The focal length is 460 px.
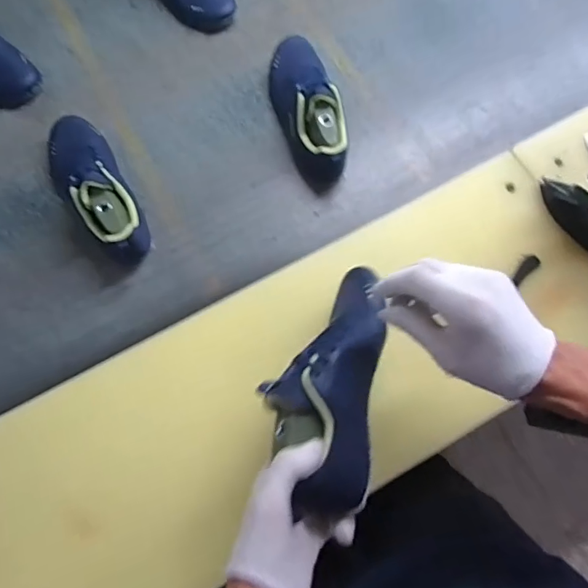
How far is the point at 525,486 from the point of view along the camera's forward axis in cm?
122.3

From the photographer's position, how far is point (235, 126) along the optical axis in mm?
681

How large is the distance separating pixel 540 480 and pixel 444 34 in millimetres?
1074

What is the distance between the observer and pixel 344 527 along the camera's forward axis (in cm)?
42.0

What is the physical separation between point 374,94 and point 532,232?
1.035 ft

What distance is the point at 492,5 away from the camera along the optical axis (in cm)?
74.9

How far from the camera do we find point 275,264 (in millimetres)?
628

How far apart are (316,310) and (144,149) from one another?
0.355 metres

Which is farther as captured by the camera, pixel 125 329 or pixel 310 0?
pixel 310 0

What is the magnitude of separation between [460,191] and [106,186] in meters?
0.459

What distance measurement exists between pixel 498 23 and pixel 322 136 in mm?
416

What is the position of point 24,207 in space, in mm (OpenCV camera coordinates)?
(-384, -126, 639)

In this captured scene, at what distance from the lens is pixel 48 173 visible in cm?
65.5

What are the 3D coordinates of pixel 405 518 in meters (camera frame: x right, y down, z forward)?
(0.127, 0.253, 0.547)

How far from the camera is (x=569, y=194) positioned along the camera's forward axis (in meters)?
0.548

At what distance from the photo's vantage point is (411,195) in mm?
654

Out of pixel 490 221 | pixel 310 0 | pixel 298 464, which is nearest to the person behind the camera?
pixel 298 464

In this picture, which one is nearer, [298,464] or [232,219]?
[298,464]

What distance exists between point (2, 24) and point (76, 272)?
17.55 inches

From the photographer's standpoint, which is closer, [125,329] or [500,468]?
[125,329]

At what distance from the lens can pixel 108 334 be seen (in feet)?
2.011

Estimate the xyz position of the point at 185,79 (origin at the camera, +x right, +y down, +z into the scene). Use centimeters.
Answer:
(-17.1, -34.1, 69.6)

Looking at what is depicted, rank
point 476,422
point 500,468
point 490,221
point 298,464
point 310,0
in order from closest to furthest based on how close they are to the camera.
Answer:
point 298,464 < point 476,422 < point 490,221 < point 310,0 < point 500,468
